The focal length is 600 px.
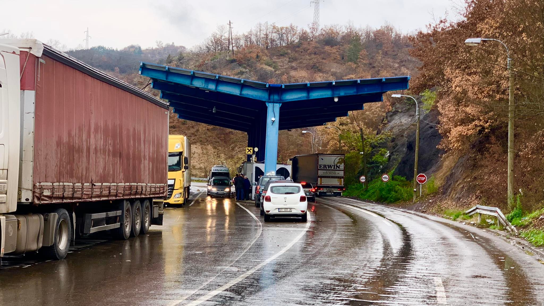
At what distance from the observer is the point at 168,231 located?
19.1 metres

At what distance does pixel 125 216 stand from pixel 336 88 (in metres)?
28.9

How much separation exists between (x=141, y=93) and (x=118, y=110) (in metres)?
1.79

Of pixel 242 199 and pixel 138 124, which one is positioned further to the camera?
pixel 242 199

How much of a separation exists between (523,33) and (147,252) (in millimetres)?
15857

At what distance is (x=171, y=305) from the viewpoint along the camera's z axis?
7.41 metres

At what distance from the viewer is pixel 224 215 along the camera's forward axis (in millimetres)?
27109

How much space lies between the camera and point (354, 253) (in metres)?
13.6

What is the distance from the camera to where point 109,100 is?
14.3 meters

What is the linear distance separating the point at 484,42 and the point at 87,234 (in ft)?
77.1

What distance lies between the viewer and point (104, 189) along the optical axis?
13906 mm

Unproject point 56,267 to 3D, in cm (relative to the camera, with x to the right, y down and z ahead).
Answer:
(-384, 205, 1073)

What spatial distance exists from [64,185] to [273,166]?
106 ft

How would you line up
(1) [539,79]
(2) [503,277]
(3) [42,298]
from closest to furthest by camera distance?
1. (3) [42,298]
2. (2) [503,277]
3. (1) [539,79]

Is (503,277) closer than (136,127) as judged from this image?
Yes

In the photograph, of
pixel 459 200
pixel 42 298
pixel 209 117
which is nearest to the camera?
pixel 42 298

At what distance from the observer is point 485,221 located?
80.2ft

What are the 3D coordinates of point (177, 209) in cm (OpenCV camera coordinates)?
(-503, 300, 3200)

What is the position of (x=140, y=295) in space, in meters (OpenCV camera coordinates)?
(-1.77, 1.92, 8.12)

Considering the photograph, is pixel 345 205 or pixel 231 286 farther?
pixel 345 205

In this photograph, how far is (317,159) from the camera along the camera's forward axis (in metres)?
51.2

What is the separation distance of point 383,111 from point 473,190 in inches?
1687

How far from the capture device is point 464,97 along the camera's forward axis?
31.4 m
